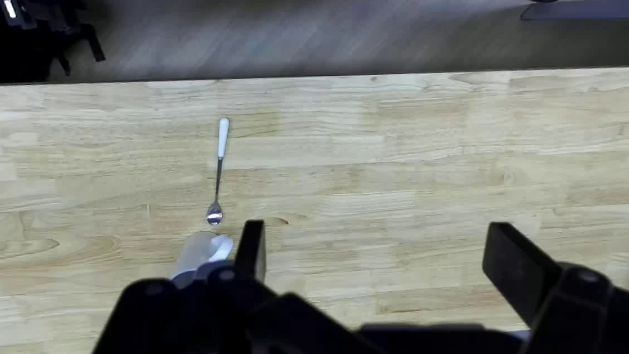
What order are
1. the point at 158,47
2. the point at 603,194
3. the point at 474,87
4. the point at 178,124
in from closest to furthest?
the point at 178,124 → the point at 474,87 → the point at 603,194 → the point at 158,47

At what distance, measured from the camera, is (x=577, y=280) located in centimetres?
11.5

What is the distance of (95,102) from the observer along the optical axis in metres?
0.580

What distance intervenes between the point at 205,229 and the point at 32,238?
0.892ft

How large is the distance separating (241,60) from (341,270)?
0.791m

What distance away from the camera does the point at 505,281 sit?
0.480 ft

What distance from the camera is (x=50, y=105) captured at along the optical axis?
0.573 metres

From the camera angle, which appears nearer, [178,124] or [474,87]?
[178,124]

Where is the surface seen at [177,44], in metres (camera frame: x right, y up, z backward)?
(-0.409, 0.392, -1.217)

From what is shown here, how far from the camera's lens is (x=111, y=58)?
47.34 inches

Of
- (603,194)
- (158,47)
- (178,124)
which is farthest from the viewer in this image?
(158,47)

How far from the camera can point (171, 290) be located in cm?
10.6

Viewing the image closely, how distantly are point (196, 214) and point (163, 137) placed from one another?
0.445 feet

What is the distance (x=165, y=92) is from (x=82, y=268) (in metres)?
0.332

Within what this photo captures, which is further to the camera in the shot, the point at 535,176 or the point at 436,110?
the point at 535,176

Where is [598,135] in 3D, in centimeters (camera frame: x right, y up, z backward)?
(47.6, 6.8, -70.8)

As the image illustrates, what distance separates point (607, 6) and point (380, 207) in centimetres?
95.5

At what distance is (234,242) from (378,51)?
0.868 meters

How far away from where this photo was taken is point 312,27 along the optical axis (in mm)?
1255

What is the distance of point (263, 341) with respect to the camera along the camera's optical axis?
0.091m

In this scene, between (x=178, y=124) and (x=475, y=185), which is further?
(x=475, y=185)

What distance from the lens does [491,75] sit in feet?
2.121

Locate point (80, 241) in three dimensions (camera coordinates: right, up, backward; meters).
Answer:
(-0.380, -0.105, -0.648)
